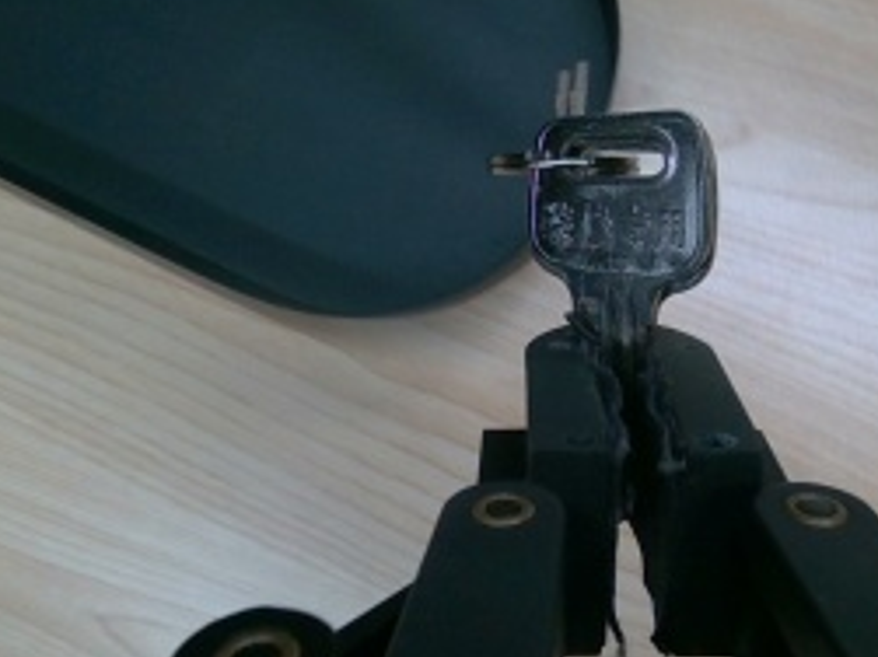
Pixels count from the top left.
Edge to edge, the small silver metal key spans 26 millimetres.
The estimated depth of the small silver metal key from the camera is 100 millimetres.
